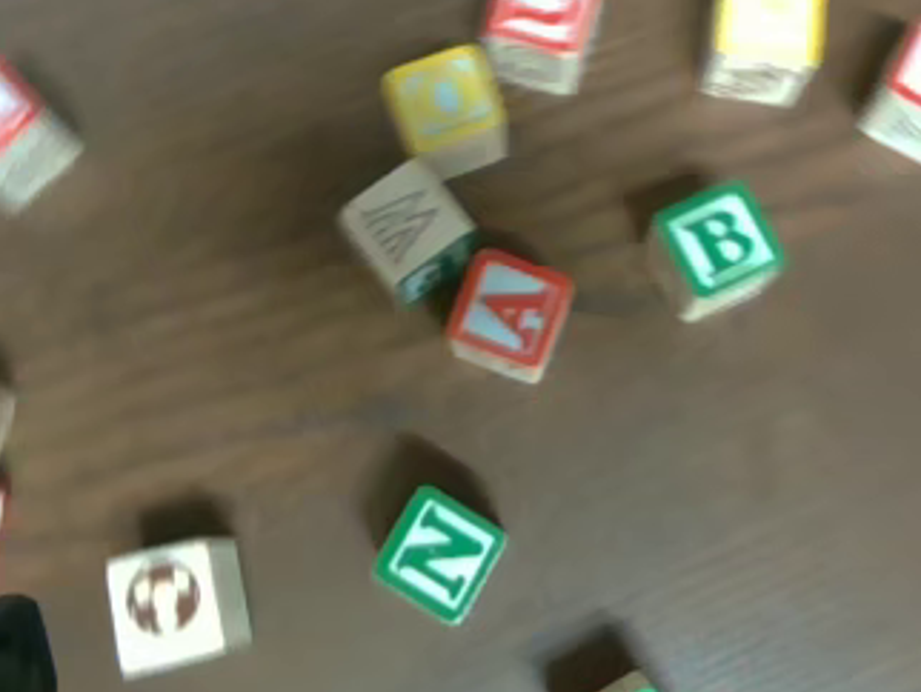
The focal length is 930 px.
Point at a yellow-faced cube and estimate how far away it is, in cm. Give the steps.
Location: (444, 104)
Edges: (430, 59), (467, 170)
Span in pixels = √((467 - 430)² + (170 - 59)²) = 117 px
Physical span ≈ 3.7 cm
Distance = focal length · physical span / span in pixels = 930 · 3.7 / 117 = 29.4 cm
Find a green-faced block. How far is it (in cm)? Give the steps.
Location: (444, 547)
Edges: (412, 599), (469, 509)
Span in pixels = √((469 - 412)² + (599 - 509)²) = 107 px
Physical span ≈ 2.9 cm
Distance = focal length · physical span / span in pixels = 930 · 2.9 / 107 = 25.2 cm
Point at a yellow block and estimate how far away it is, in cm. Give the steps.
Location: (767, 7)
Edges: (718, 13), (823, 26)
Span in pixels = √((823 - 718)² + (26 - 13)²) = 106 px
Physical span ≈ 3.3 cm
Distance = focal length · physical span / span in pixels = 930 · 3.3 / 106 = 29.0 cm
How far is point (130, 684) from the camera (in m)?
0.284
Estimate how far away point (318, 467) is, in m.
0.298
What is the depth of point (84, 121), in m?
0.328
